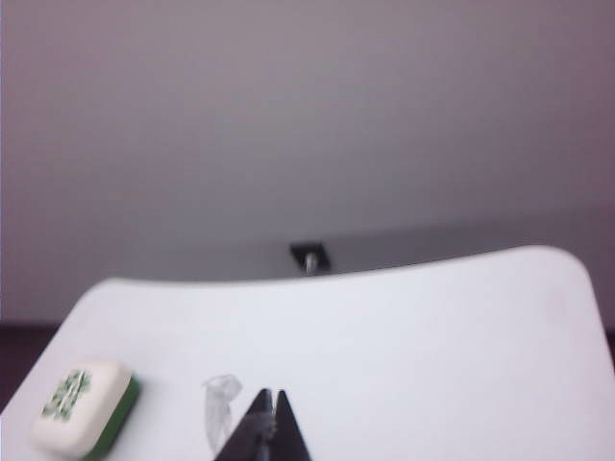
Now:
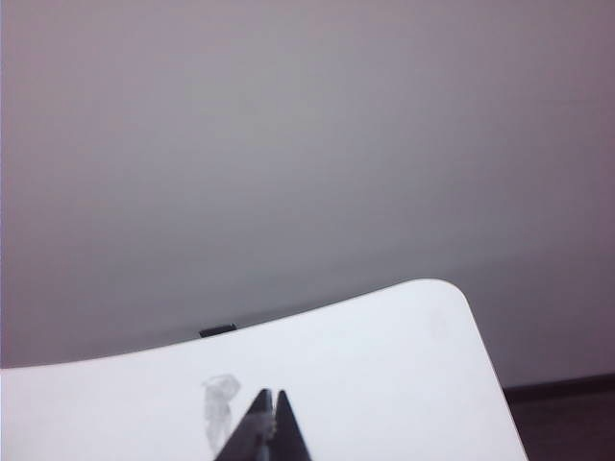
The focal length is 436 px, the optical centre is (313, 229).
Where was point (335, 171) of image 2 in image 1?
[444, 100]
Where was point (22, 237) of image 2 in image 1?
[129, 149]
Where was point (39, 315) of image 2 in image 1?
[146, 218]
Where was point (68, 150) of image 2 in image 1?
[168, 68]
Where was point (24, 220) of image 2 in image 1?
[130, 134]
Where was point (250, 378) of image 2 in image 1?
[353, 329]
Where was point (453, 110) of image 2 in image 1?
[598, 36]
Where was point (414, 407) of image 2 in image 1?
[521, 390]
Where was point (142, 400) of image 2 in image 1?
[253, 331]
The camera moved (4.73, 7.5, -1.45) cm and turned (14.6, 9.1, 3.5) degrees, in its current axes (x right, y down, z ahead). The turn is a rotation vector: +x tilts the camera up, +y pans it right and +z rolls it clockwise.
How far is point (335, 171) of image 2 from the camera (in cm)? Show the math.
Match in image 1: (444, 100)
Lens distortion: small
Corrected for the turn = (444, 100) rotated by (-14.6, -9.1, -3.5) degrees = (363, 212)
Disparity in y = 212 - 171 = 41 px
Pixels from centre = 212 - 229 = -17 px
Depth = (focal length * move down - pixels from centre * move ahead) / disparity = (436 * 7.5 - (-17) * (-1.45)) / 41 = (3270 - 24.65) / 41 = 3245.35 / 41 = 79.2 cm
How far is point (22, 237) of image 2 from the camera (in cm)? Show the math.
Match in image 1: (129, 149)
Lens distortion: small
Corrected for the turn = (129, 149) rotated by (-14.6, -9.1, -3.5) degrees = (42, 274)
Disparity in y = 274 - 237 = 37 px
Pixels from centre = 274 - 229 = 45 px
Depth = (focal length * move down - pixels from centre * move ahead) / disparity = (436 * 7.5 - 45 * (-1.45)) / 37 = (3270 - (-65.25)) / 37 = 3335.25 / 37 = 90.1 cm
